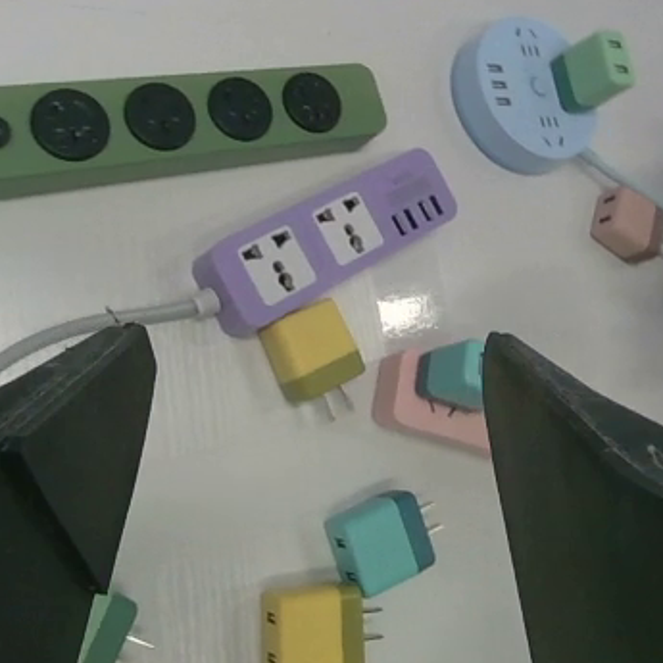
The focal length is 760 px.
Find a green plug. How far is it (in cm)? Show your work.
Location: (592, 70)
Opposite edges: (558, 89), (629, 54)
Apparent size = sqrt((629 - 558)**2 + (89 - 54)**2) = 79 px
Real size ~ 5.0 cm
Distance = focal length * real size / apparent size = 760 * 5.0 / 79 = 48.1 cm
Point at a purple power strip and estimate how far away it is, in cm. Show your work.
Location: (281, 262)
Opposite edges: (305, 201), (345, 278)
Apparent size = sqrt((345 - 305)**2 + (278 - 201)**2) = 87 px
Real size ~ 4.7 cm
Distance = focal length * real size / apparent size = 760 * 4.7 / 87 = 41.1 cm
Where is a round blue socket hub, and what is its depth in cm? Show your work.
Location: (508, 102)
Opposite edges: (492, 23), (547, 169)
Apparent size = sqrt((547 - 492)**2 + (169 - 23)**2) = 156 px
Real size ~ 10.6 cm
Distance = focal length * real size / apparent size = 760 * 10.6 / 156 = 51.6 cm
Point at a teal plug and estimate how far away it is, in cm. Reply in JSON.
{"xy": [448, 371], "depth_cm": 38.7}
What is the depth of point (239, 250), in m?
0.38
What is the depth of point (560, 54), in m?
0.54
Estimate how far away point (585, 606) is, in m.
0.09
